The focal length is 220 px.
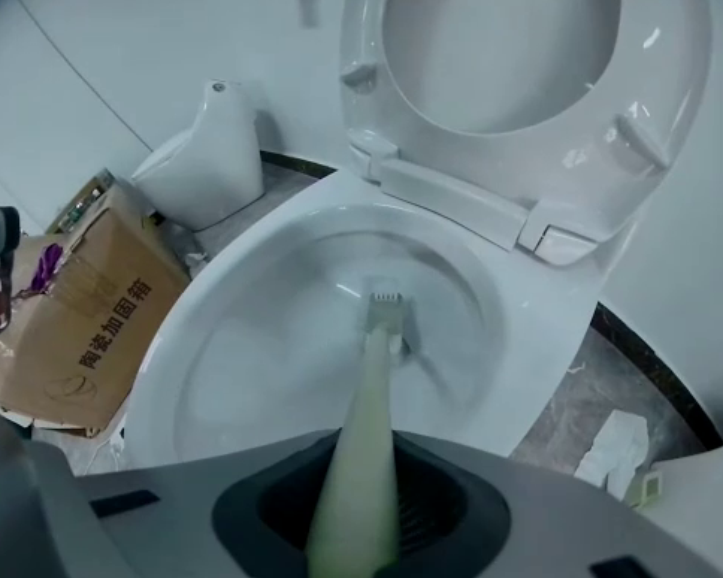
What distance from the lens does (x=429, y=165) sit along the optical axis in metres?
0.238

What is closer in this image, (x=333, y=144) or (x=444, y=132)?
(x=444, y=132)

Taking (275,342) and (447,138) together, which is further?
(275,342)

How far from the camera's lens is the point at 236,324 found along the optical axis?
26.5 centimetres

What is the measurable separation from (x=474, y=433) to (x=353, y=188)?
0.308 meters

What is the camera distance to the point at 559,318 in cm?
15.8

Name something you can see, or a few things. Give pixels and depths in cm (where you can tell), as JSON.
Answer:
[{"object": "bowl", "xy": [233, 369], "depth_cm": 25.9}, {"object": "brush", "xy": [363, 426]}]

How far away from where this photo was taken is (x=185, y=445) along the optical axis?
0.562 feet

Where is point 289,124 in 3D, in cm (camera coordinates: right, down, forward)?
(-36.4, -83.7, 101.5)

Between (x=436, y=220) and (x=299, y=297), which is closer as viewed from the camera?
(x=436, y=220)

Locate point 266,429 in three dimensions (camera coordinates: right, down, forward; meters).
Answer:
(-0.130, 0.185, 0.256)

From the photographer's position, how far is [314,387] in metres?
0.335

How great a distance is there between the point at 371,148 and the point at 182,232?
1365 mm

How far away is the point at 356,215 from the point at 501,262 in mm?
182

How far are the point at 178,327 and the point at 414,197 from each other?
0.300 metres

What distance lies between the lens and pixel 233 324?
261 mm

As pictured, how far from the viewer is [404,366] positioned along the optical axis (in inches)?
14.69

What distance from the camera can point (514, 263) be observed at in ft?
0.648
